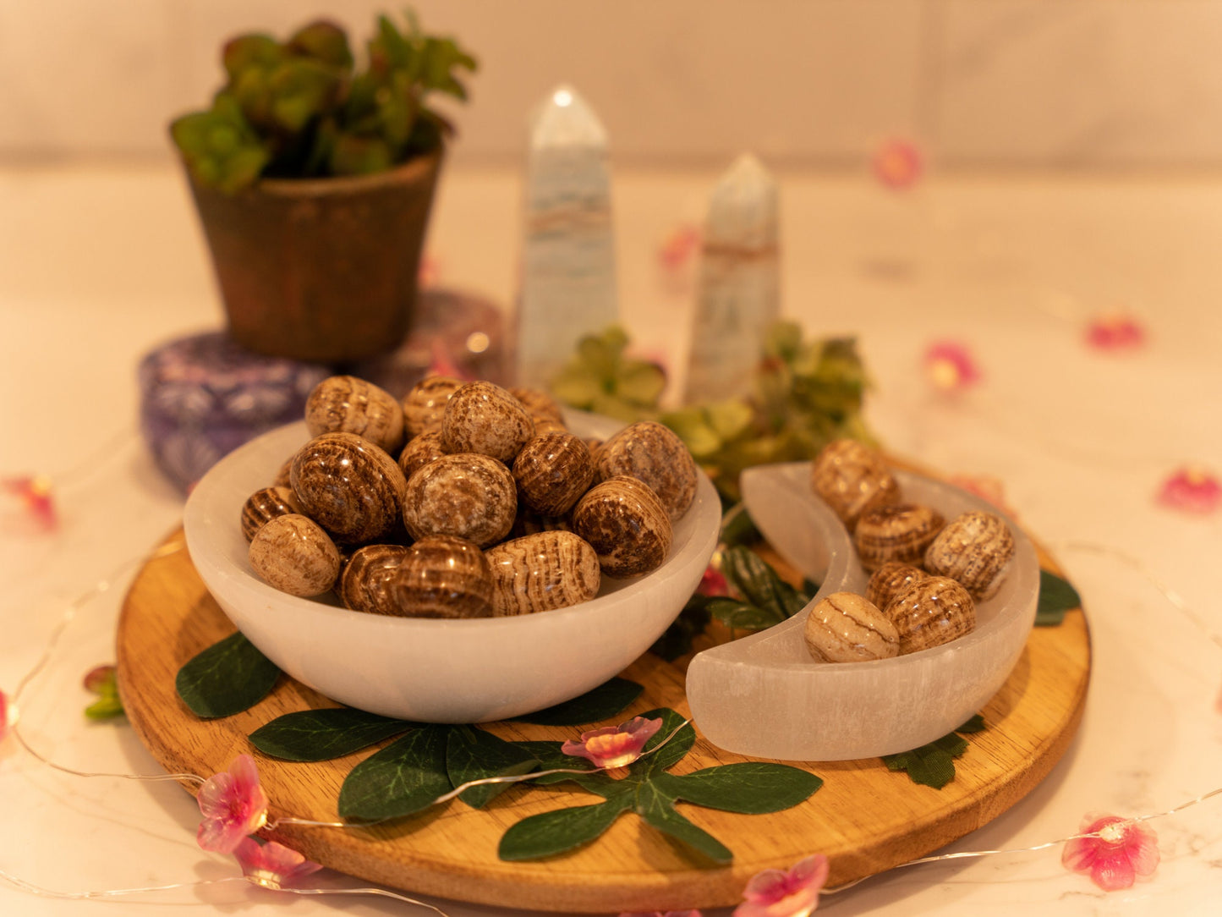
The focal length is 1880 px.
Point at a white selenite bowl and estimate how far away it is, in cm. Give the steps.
Location: (436, 647)
Edges: (205, 584), (656, 636)
Size in pixels = √((656 - 205)² + (636 - 584)²) = 454 px
Real size ≈ 9.2 cm
Distance = focal length · real size / size in pixels = 1880 · 9.2 / 454 = 38.1 cm
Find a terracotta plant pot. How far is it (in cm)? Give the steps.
Location: (320, 260)
Edges: (220, 285), (423, 233)
Size in pixels = √((423 - 220)² + (285 - 233)²) = 210 px
Real size ≈ 5.8 cm
Distance = focal length · real size / size in pixels = 1880 · 5.8 / 210 = 51.9 cm
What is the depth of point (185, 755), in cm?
38.8
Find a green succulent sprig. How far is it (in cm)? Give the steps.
Location: (742, 422)
Edges: (551, 387), (862, 408)
Size in pixels = √((862 - 551)² + (408 - 387)²) = 312 px
Real size ≈ 8.3 cm
Distance = focal length · real size / size in pixels = 1880 · 8.3 / 312 = 50.0 cm
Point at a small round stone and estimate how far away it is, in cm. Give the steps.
Location: (348, 486)
Edges: (301, 447), (394, 524)
Size in pixels = √((394 - 301)² + (524 - 447)²) = 121 px
Real size ≈ 2.5 cm
Distance = focal length · real size / size in pixels = 1880 · 2.5 / 121 = 38.8 cm
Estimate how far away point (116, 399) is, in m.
0.62
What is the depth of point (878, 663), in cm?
38.0
